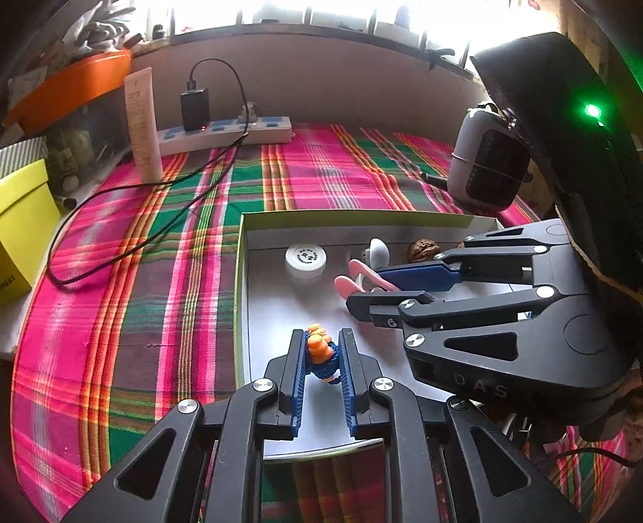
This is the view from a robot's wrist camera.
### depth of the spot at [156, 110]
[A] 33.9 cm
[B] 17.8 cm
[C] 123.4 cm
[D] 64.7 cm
[A]

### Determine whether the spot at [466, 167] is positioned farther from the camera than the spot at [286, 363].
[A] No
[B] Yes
[B]

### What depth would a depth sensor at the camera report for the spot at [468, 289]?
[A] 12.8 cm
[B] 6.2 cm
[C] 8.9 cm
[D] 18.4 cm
[D]

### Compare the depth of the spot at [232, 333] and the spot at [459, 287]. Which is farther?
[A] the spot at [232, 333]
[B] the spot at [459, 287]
[B]

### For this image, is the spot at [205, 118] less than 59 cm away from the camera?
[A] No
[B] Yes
[B]

